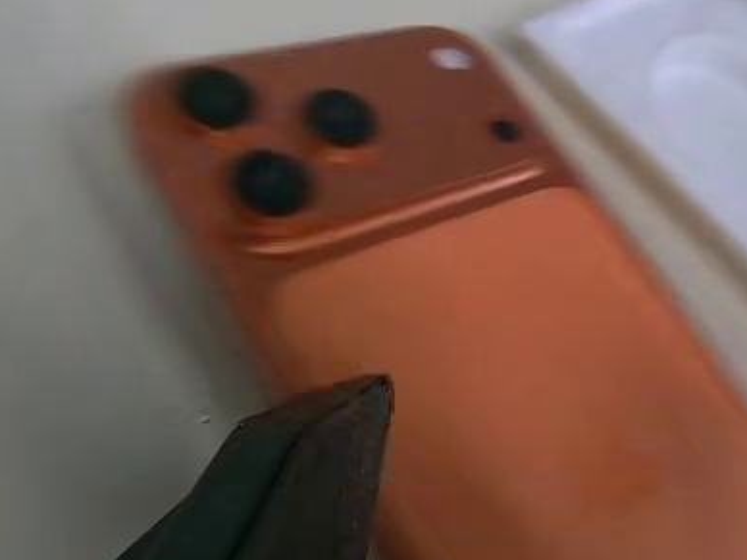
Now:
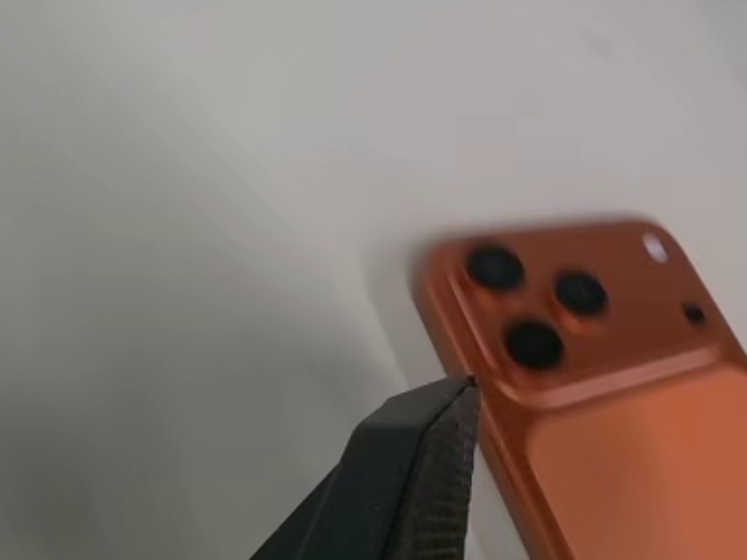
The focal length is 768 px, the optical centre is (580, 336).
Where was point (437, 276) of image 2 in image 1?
[142, 118]
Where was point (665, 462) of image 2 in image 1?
[463, 301]
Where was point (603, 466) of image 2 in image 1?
[379, 315]
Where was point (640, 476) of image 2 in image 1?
[429, 320]
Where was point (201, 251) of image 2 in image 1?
out of view
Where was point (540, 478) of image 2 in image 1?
[289, 338]
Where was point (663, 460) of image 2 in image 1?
[461, 299]
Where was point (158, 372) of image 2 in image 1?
out of view
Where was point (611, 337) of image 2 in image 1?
[386, 166]
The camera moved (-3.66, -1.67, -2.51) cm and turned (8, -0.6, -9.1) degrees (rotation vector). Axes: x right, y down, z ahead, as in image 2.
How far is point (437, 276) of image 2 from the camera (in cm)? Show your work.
In image 1: (142, 118)
Lens distortion: small
Without the rotation = (142, 118) rotated by (-8, 0.6, 9.1) degrees = (197, 168)
Disparity in x = 197 - 437 = -240 px
Pixels from centre = 197 - 580 = -383 px
Depth = (focal length * move right - pixels from centre * move ahead) / disparity = (768 * (-3.66) - (-383) * (-2.51)) / (-240) = (-2810.88 - 961.33) / (-240) = -3772.21 / (-240) = 15.7 cm
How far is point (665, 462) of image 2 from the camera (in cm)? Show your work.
In image 1: (463, 301)
Lens distortion: small
Without the rotation = (463, 301) rotated by (-8, 0.6, 9.1) degrees = (469, 391)
Disparity in x = 469 - 665 = -196 px
Pixels from centre = 469 - 580 = -111 px
Depth = (focal length * move right - pixels from centre * move ahead) / disparity = (768 * (-3.66) - (-111) * (-2.51)) / (-196) = (-2810.88 - 278.61) / (-196) = -3089.49 / (-196) = 15.8 cm
